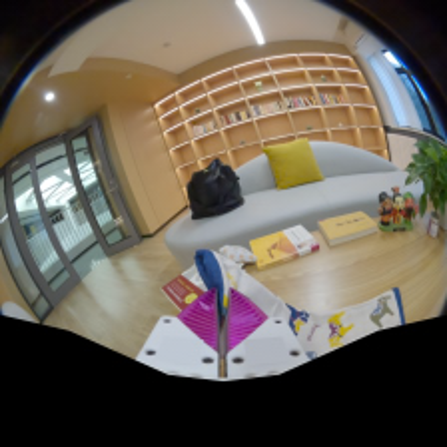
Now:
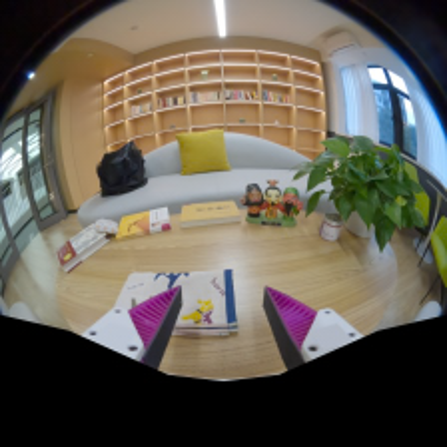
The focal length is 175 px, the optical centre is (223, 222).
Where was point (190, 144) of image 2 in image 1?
[281, 157]
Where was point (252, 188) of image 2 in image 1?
[384, 197]
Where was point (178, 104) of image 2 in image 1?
[243, 119]
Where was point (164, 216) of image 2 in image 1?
[306, 235]
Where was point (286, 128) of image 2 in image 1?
[350, 129]
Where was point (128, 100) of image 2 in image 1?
[189, 121]
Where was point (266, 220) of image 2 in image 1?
[395, 227]
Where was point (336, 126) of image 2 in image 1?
[389, 120]
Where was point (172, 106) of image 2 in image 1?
[237, 122]
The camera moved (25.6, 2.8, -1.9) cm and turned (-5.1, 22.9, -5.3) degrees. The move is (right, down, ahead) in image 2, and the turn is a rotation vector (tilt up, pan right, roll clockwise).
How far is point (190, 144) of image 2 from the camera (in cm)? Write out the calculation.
Same point in image 1: (281, 157)
Lens distortion: too large to triangulate
Depth ≈ 131.2 cm
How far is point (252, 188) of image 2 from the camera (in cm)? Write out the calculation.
Same point in image 1: (384, 197)
Lens distortion: too large to triangulate
Depth ≈ 56.4 cm
